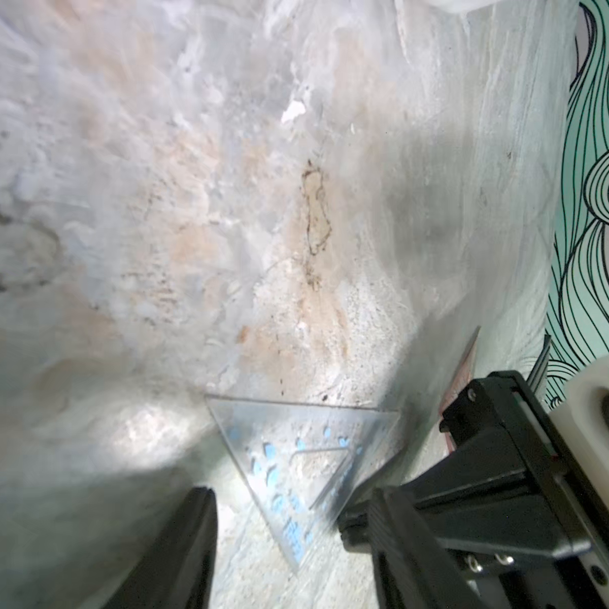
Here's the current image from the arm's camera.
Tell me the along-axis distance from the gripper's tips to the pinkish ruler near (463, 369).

about 148 millimetres

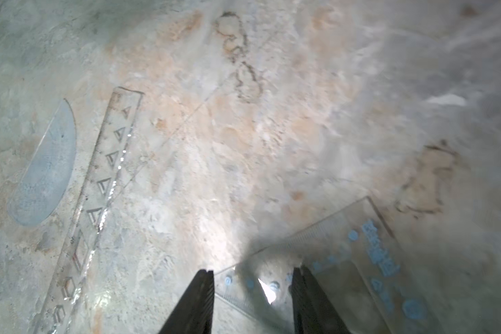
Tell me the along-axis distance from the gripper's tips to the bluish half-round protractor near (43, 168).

about 99 millimetres

